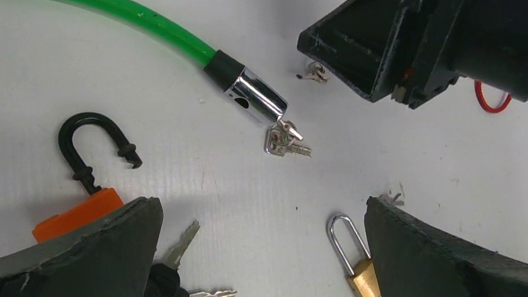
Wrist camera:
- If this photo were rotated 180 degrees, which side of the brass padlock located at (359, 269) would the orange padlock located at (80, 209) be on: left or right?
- Right.
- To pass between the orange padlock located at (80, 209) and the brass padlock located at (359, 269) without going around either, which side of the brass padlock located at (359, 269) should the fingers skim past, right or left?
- Left.
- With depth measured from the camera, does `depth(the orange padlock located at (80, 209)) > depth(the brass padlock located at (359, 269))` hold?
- No.
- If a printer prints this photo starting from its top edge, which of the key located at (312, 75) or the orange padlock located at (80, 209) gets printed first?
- The key.
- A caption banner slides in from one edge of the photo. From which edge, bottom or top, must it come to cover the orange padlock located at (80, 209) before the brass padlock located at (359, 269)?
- Top.
